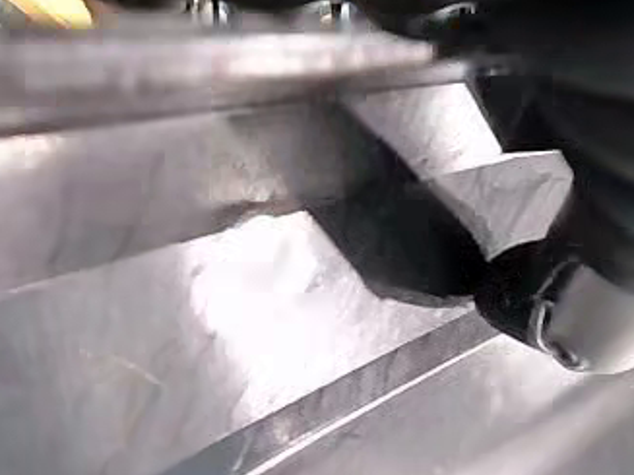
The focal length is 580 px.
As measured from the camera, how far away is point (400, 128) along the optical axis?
0.102 meters

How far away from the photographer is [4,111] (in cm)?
7.0

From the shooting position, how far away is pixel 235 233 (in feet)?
0.302

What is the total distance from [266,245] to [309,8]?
36 mm

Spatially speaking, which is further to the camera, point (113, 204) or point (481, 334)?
point (481, 334)

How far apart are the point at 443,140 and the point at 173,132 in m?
0.049

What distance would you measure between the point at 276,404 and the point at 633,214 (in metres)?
0.062

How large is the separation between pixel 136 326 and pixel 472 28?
0.218 ft

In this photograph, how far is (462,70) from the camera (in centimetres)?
10.1

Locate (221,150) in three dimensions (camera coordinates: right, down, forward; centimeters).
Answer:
(-1.4, -1.3, 8.9)

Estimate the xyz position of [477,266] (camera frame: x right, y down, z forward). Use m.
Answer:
(0.033, 0.006, 0.115)

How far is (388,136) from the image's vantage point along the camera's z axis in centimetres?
10.2

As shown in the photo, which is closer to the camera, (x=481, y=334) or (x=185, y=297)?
(x=185, y=297)

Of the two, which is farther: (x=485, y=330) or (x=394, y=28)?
(x=485, y=330)

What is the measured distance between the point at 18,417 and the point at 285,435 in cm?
4.1

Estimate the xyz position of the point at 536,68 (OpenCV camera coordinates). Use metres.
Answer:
(0.026, -0.020, 0.068)

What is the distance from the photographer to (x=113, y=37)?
70 millimetres

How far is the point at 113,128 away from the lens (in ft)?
0.261

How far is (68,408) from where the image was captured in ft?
0.277

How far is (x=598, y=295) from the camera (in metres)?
0.085

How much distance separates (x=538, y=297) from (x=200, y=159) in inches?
2.29
